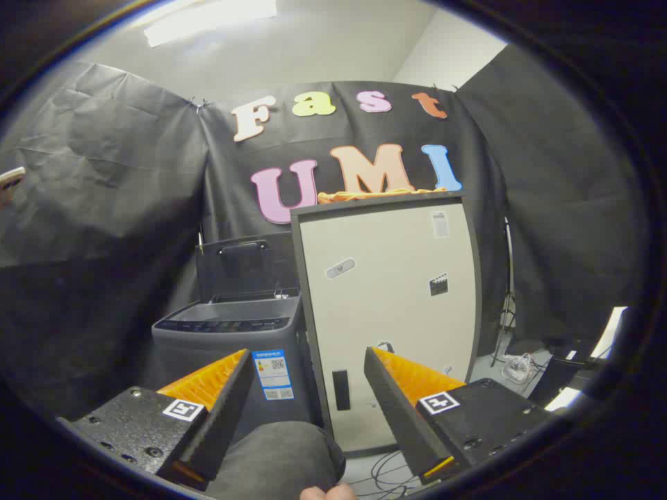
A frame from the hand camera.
Which is farther out, the orange garment at <378, 195> or the spot at <259, 307>?
A) the orange garment at <378, 195>
B) the spot at <259, 307>
Answer: B) the spot at <259, 307>
Find the distance between the tall cream cabinet at <388, 292> and the camera.
A) 403 millimeters
B) 221 millimeters
C) 121 millimeters
Answer: A) 403 millimeters
What's the depth of the grey top-loading washing machine at <228, 347> in this frame?
A) 380 millimeters
B) 612 millimeters
C) 987 millimeters
Answer: A) 380 millimeters
Compute the norm of the vector from the orange garment at <378, 195> to the tall cream cabinet at <388, 292>.
A) 1536 millimeters
B) 400 millimeters
C) 205 millimeters
D) 784 millimeters
Answer: C) 205 millimeters
In this photo, does the spot at <464, 394> lie less than 30 millimeters from the point the shot was taken from?
A) No
B) Yes
Answer: A) No
Tell me which of the spot at <308, 403> and the spot at <233, 159> sits nearer to the lens.
A) the spot at <233, 159>
B) the spot at <308, 403>
Answer: B) the spot at <308, 403>
Which is more close to camera, the spot at <395, 144> or the spot at <308, 331>?
A) the spot at <308, 331>
B) the spot at <395, 144>
Answer: A) the spot at <308, 331>
